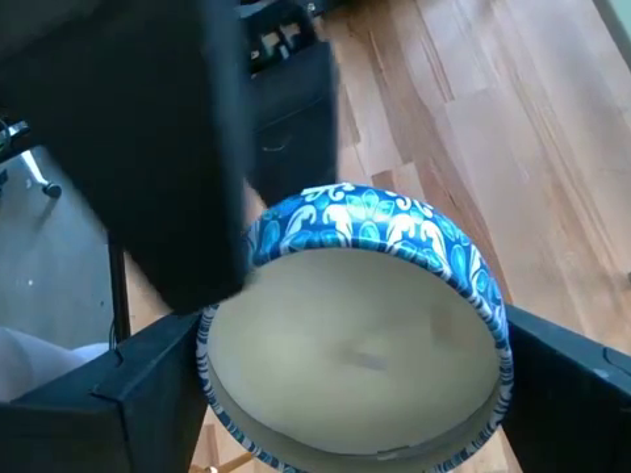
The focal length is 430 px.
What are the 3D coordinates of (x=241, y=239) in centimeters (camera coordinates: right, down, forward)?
(-1.0, 0.0, 5.8)

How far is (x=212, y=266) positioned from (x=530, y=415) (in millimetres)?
67

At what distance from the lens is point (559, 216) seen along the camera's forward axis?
1.217 feet

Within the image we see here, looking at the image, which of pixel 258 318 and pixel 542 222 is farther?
pixel 542 222

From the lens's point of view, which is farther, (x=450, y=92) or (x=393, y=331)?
(x=450, y=92)

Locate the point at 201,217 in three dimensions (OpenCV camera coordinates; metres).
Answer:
(-0.015, -0.002, 0.056)

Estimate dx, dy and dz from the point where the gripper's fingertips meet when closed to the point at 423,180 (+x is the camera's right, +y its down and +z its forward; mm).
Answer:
(96, -73, 309)

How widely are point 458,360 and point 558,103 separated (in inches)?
15.32

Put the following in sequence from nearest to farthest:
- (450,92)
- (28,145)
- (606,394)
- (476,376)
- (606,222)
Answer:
(606,394) → (476,376) → (606,222) → (450,92) → (28,145)

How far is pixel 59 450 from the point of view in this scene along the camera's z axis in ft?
0.150

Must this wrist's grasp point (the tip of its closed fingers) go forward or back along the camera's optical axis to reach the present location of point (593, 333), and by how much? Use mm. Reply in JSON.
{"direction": "forward", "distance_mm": 235}

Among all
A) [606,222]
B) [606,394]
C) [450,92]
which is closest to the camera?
[606,394]

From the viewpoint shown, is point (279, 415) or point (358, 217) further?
point (279, 415)

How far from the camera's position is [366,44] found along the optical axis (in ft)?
1.556

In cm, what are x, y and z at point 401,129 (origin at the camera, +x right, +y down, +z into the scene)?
(8.8, -11.0, 43.8)

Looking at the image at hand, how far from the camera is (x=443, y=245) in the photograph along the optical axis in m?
0.079

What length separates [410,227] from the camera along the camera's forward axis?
78mm

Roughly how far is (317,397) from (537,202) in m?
0.350

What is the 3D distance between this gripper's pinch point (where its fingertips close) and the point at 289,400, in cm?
2.7

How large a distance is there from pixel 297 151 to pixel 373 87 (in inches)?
13.85

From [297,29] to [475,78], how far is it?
12.59 inches

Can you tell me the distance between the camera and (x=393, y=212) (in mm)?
79

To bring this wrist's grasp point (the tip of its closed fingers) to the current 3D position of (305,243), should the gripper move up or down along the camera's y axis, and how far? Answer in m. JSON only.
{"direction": "up", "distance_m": 0.018}

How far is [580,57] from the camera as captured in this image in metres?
0.394

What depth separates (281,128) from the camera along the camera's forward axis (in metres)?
0.143

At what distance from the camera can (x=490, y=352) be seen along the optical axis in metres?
0.084

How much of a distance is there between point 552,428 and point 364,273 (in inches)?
1.68
